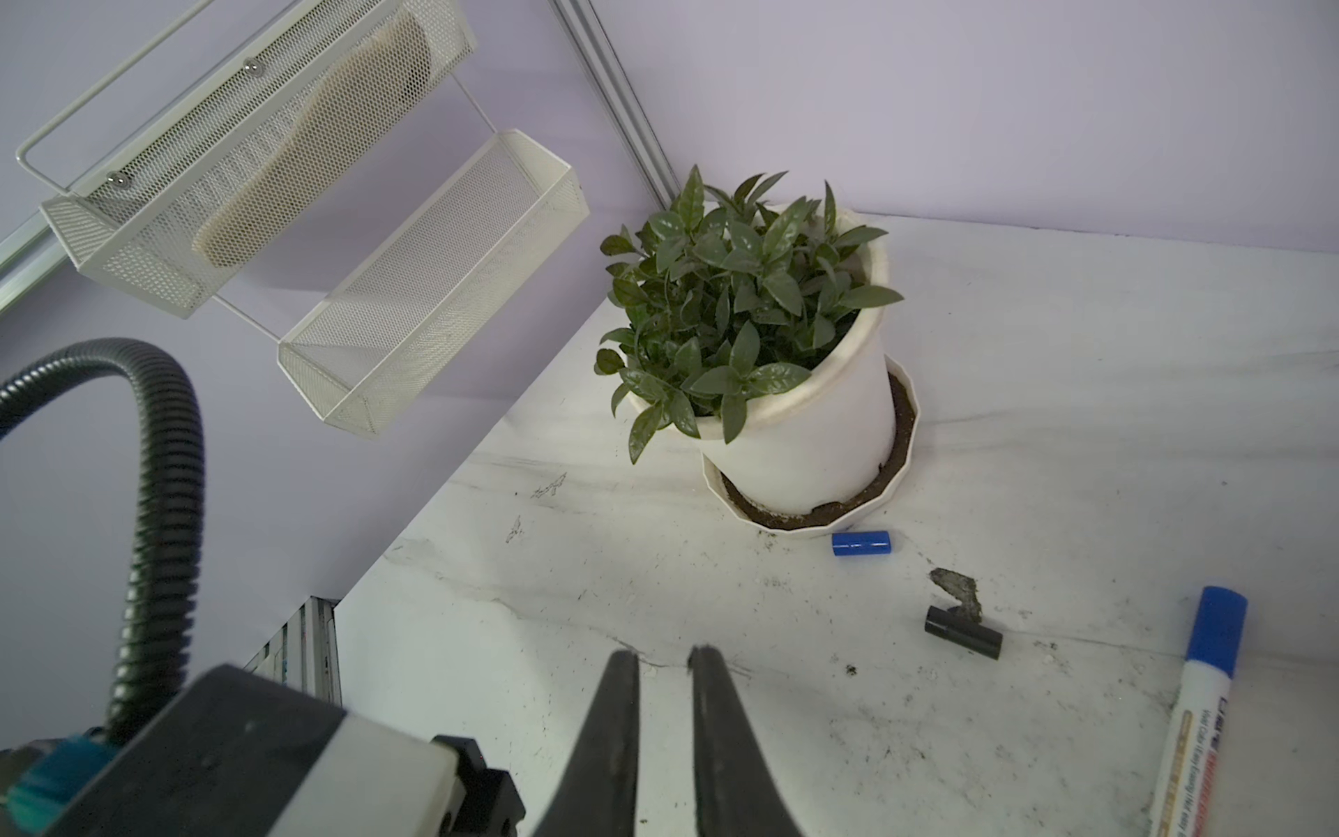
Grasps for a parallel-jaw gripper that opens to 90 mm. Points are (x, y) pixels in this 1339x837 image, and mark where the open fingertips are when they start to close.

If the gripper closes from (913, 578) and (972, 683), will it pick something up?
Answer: No

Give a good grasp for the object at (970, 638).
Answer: [[955, 670], [970, 602]]

